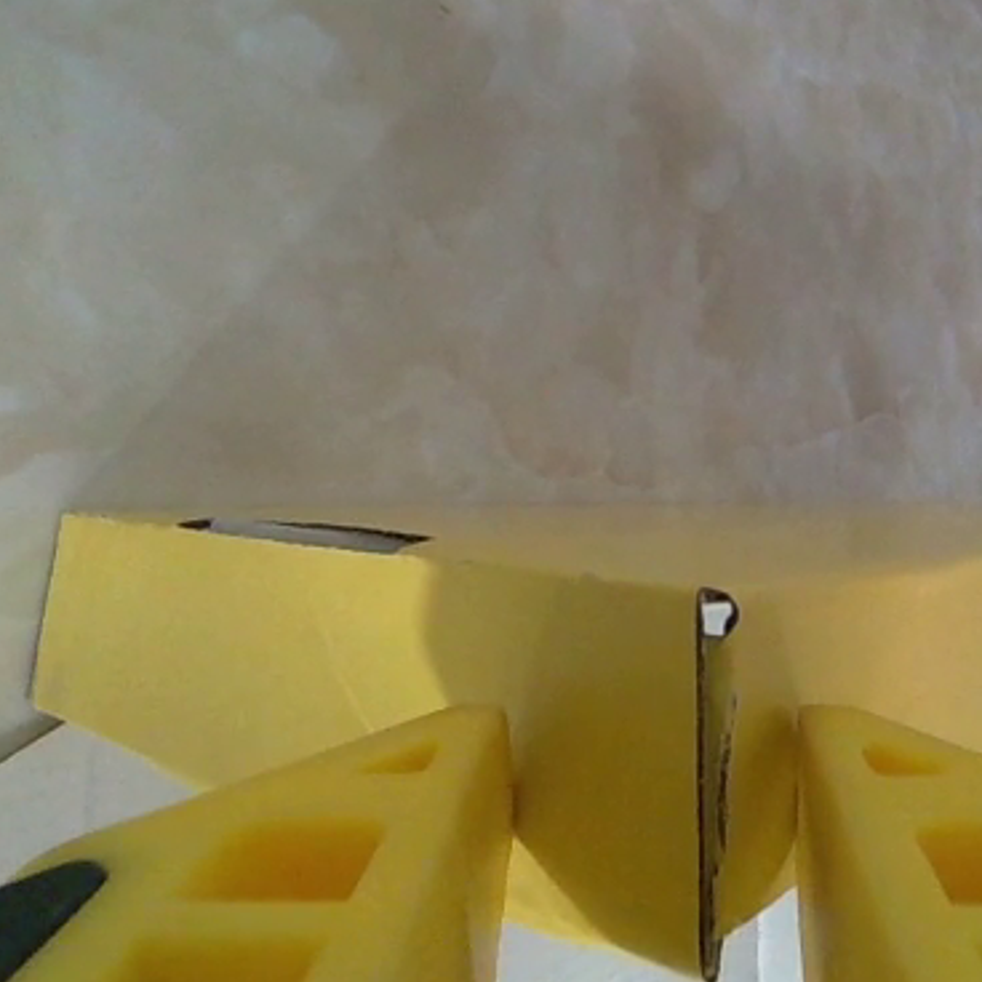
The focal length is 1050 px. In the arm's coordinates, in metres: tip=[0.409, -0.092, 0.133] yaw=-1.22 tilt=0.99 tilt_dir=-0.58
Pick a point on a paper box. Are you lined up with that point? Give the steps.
Paper box: at (647, 641)
Going straight down, the gripper lands at: (647, 760)
Gap right in the image: about -0.007 m
Gap up in the image: about 0.012 m
Image right, in the arm's axes = (cos(yaw), sin(yaw)) = (cos(-1.22), sin(-1.22)) = (0.344, -0.939)
Image up, in the arm's axes = (-sin(yaw), cos(yaw)) = (0.939, 0.344)
Move = gap right * image right + gap up * image up = -0.007 * (0.344, -0.939) + 0.012 * (0.939, 0.344) = (0.009, 0.011) m
Goal = tip + move = (0.409, -0.092) + (0.009, 0.011) = (0.418, -0.081) m
Distance to move = sqrt(0.009^2 + 0.011^2) = 0.014 m
Lined up (within 0.02 m)? 0.014 < 0.02, so yes
